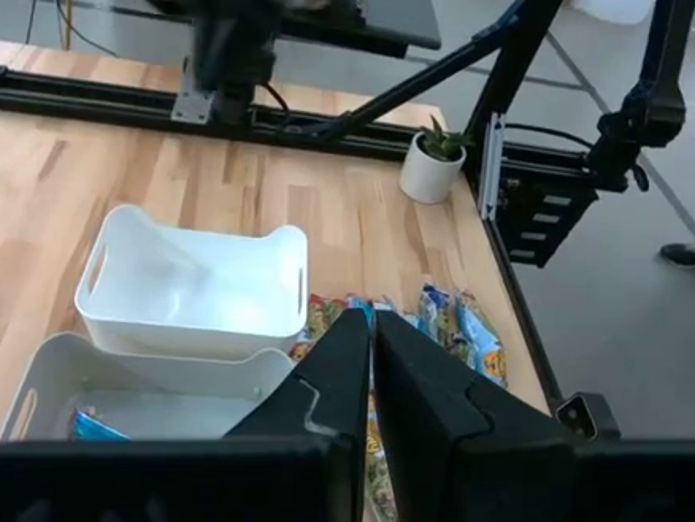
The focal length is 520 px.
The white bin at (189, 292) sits 18 inches from the gripper's fingertips.
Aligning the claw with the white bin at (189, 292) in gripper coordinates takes 6 inches to the left and 7 inches down.
